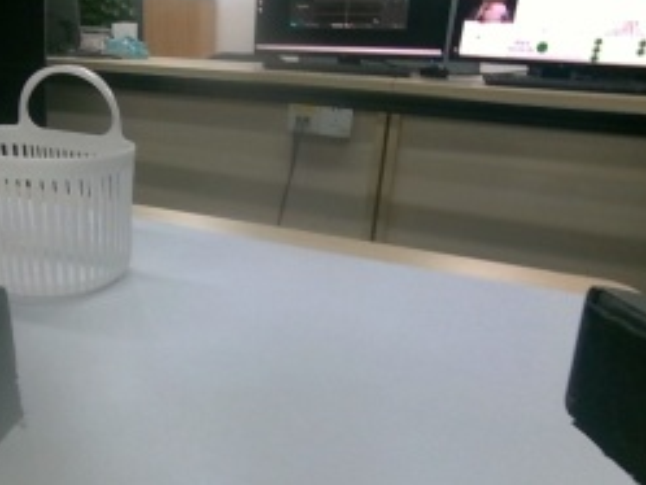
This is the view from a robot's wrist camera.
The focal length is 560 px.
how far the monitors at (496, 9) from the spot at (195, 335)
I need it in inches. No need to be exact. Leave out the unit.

64

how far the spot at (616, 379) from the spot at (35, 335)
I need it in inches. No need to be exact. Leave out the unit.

12

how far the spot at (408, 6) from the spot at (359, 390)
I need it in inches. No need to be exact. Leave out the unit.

66

